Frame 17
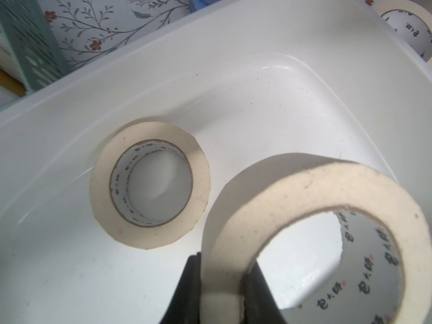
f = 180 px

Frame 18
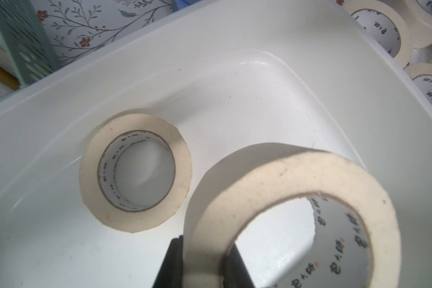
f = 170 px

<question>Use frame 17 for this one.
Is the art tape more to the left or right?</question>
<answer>right</answer>
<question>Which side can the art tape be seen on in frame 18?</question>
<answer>right</answer>
